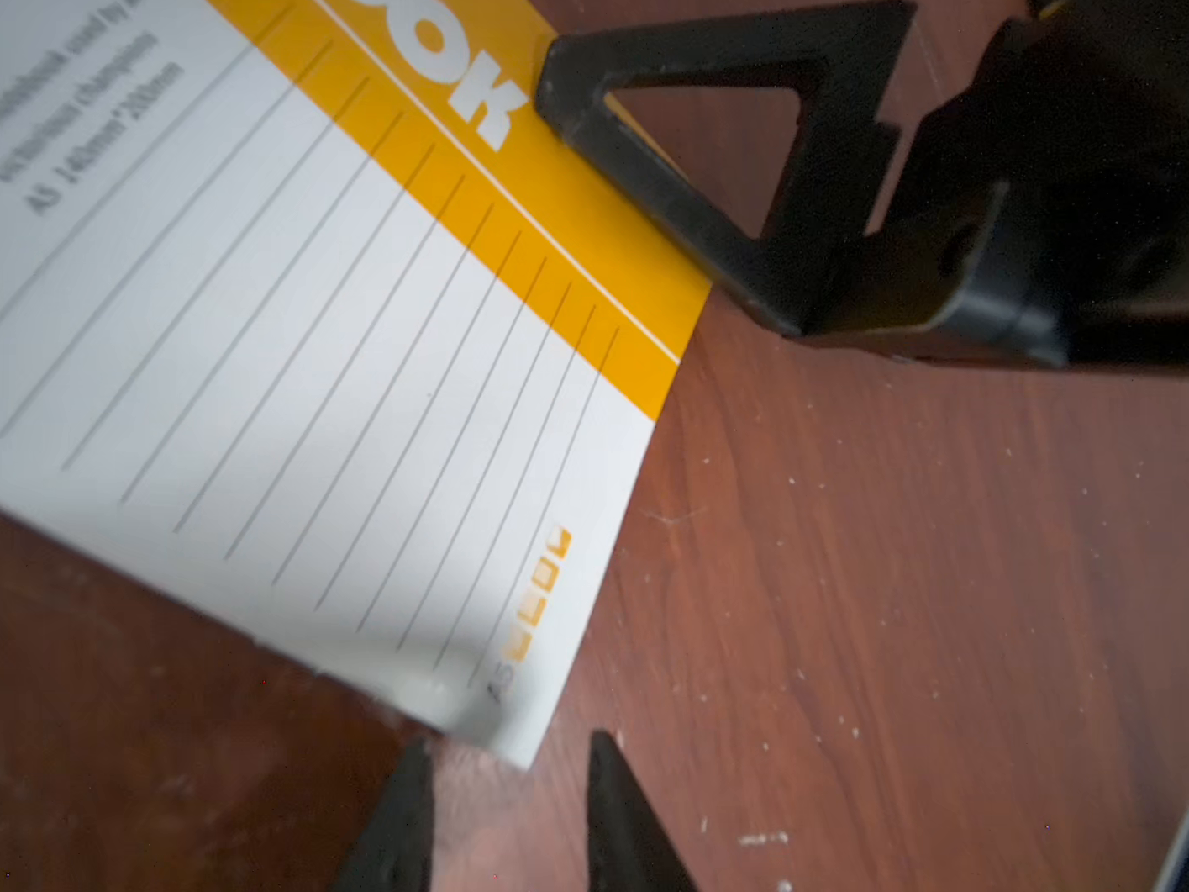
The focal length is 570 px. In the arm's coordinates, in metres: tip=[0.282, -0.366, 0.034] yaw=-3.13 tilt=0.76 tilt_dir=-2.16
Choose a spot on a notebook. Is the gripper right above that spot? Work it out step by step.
Notebook: pixel (170, 240)
Spot straight below the gripper: (468, 717)
Error right in the image ≈ -0.056 m
Error up in the image ≈ 0.081 m
Image right, in the arm's axes = (cos(yaw), sin(yaw)) = (cos(-3.13), sin(-3.13)) = (-1.000, -0.012)
Image up, in the arm's axes = (-sin(yaw), cos(yaw)) = (0.012, -1.000)
Move = error right × image right + error up × image up = -0.056 × (-1.000, -0.012) + 0.081 × (0.012, -1.000) = (0.057, -0.080) m
New position = tip + move = (0.282, -0.366) + (0.057, -0.080) = (0.339, -0.446) m
Length of the move = √(0.057² + (-0.080)²) = 0.098 m
Lined up (within 0.02 m)? 0.098 ≥ 0.02, so no
